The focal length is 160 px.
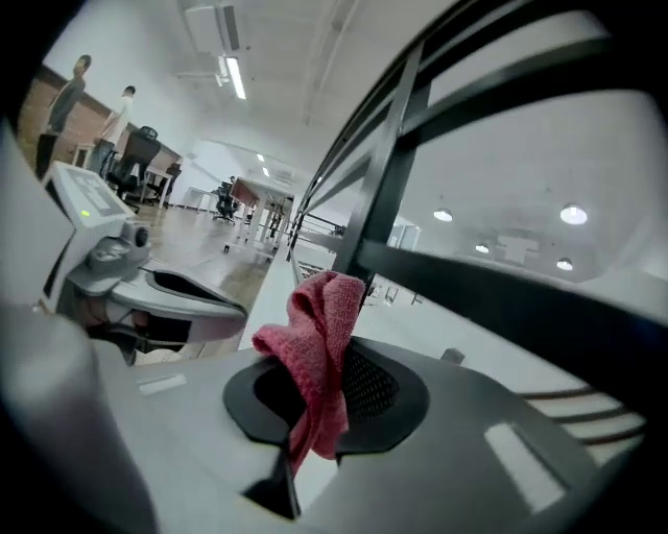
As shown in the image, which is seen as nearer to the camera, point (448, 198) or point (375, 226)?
point (375, 226)

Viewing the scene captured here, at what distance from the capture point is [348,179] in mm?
360

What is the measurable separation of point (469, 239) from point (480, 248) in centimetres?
127.9

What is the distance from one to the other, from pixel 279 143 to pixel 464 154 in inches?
170.85

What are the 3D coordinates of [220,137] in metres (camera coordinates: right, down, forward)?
(-2.905, -3.161, 2.908)

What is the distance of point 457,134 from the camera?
6.821 feet

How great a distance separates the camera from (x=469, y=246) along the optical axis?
528.4 centimetres

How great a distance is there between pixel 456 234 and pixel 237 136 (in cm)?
790.6

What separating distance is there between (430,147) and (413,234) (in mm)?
3202

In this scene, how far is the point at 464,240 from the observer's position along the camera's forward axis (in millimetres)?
5359

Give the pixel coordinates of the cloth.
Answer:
(318, 339)

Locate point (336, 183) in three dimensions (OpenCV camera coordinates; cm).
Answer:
(0.8, -21.7, 41.8)

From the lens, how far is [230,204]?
3590mm

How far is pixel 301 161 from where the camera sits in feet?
11.821

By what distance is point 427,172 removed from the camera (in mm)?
3431

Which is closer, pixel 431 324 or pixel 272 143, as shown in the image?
pixel 431 324

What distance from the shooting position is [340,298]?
101 millimetres

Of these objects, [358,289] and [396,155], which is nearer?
[358,289]
